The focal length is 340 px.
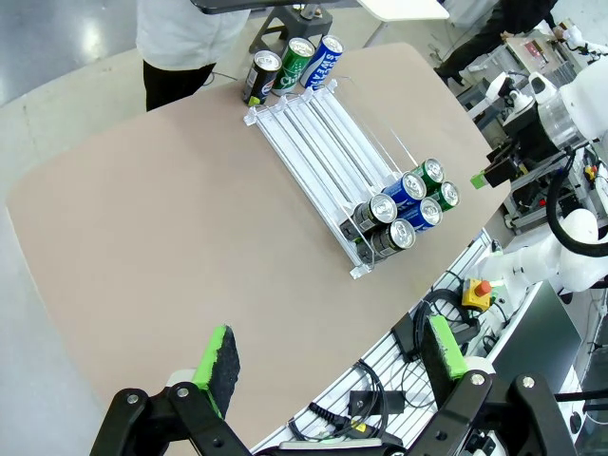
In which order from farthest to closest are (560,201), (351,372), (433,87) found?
(560,201) → (433,87) → (351,372)

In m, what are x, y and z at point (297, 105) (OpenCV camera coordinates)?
(-0.011, -0.270, 0.705)

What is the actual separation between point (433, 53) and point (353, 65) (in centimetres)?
237.3

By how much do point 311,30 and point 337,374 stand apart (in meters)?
1.610

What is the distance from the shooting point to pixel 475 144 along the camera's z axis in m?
0.944

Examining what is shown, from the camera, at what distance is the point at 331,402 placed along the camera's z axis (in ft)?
2.280

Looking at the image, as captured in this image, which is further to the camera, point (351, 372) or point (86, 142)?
point (351, 372)

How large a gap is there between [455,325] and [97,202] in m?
0.904

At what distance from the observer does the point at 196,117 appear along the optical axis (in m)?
0.612

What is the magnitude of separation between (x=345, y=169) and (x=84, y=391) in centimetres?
121.8

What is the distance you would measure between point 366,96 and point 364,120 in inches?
3.27

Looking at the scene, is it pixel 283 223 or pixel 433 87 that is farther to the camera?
pixel 433 87

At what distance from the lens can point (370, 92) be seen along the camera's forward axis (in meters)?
0.818

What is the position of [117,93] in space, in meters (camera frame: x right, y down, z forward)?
(-0.947, -0.707, 1.482)

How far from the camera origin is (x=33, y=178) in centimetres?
46.1

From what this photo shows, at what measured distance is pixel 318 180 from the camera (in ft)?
2.179

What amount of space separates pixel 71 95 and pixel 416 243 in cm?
172.6

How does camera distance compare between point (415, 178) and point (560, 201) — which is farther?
point (560, 201)

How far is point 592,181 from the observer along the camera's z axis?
5.541 ft

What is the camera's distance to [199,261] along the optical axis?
0.540 meters

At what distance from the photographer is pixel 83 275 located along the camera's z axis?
46.0cm

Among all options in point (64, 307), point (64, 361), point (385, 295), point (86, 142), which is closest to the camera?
point (64, 307)

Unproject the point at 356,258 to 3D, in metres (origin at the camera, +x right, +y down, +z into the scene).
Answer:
(0.102, 0.051, 0.647)
